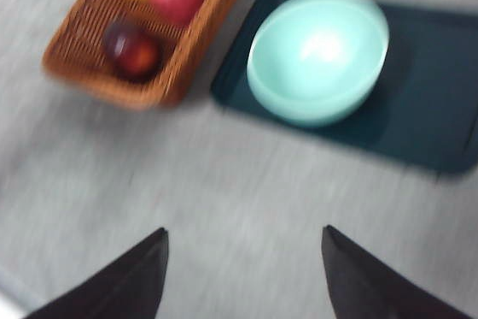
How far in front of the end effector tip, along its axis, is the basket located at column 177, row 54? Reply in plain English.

Still 289 mm.

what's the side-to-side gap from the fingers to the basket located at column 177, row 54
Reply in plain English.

67 mm left, approximately.

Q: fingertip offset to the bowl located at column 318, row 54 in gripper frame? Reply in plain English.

76 mm right, 18 mm up and 293 mm forward, gripper frame.

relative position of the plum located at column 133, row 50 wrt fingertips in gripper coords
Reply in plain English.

Move 120 mm left, 17 mm up and 325 mm forward.

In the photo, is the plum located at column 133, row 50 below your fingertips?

No.

